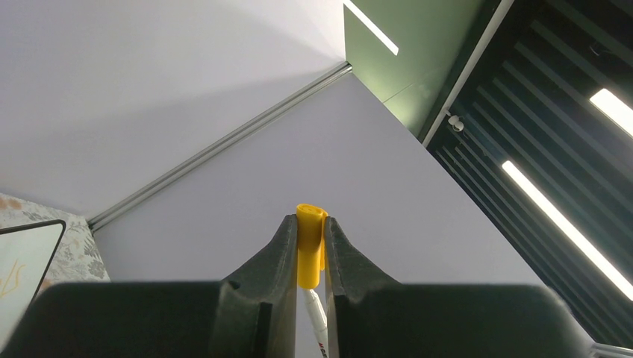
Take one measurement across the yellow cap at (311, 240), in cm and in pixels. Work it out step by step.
Actual size: about 3.9 cm
Opposite edges: (311, 205), (311, 288)
Size in the image = 288 - 205 = 83 px
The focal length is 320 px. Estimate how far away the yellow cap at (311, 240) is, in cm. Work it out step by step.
Depth = focal length * actual size / size in the image = 320 * 3.9 / 83 = 15.0 cm
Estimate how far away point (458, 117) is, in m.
2.688
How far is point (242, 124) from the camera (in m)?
1.009
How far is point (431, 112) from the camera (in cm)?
278.8
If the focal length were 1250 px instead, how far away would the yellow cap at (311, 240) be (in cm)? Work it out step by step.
Depth = focal length * actual size / size in the image = 1250 * 3.9 / 83 = 58.7 cm
